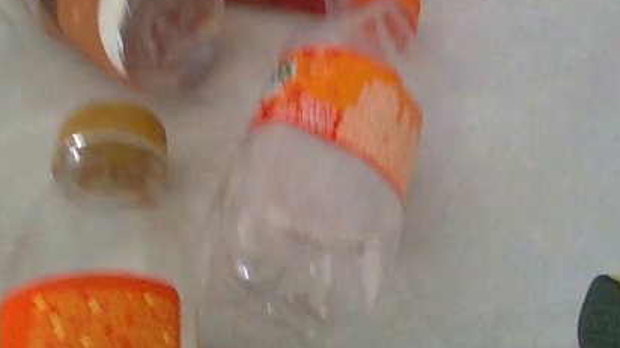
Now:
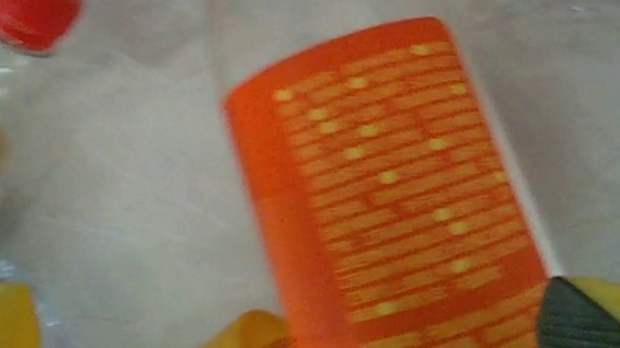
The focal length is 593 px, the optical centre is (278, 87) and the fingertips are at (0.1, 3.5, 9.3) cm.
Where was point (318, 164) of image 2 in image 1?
out of view
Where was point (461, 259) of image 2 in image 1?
out of view
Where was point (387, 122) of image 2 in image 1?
[103, 341]
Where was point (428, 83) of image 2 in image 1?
[146, 325]
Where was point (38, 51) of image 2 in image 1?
out of view
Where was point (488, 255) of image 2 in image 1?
out of view
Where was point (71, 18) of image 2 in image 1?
out of view
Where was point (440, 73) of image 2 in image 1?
[158, 321]
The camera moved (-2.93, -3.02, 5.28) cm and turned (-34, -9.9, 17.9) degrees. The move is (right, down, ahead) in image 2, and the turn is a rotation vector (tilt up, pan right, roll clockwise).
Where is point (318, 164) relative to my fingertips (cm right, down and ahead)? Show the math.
In image 1: out of view, so can't triangulate
Estimated depth ~ 11.0 cm
Right of the camera = (x - centre x) * depth / focal length = (318 - 278) * 11.0 / 593 = 0.7 cm
Down from the camera = (y - centre y) * depth / focal length = (164 - 87) * 11.0 / 593 = 1.4 cm
Offset = (right, down, depth) - fingertips = (0.7, 1.4, 11.0) - (0.1, 3.5, 9.3) = (0.6, -2.1, 1.7) cm
Between the fingers? no
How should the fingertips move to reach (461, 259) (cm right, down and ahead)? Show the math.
In image 1: out of view, so can't triangulate
Estimated depth ~ 10.3 cm
Right of the camera = (x - centre x) * depth / focal length = (461 - 278) * 10.3 / 593 = 3.2 cm
Down from the camera = (y - centre y) * depth / focal length = (259 - 87) * 10.3 / 593 = 3.0 cm
Offset = (right, down, depth) - fingertips = (3.2, 3.0, 10.3) - (0.1, 3.5, 9.3) = (3.1, -0.5, 1.0) cm
Between the fingers? maybe
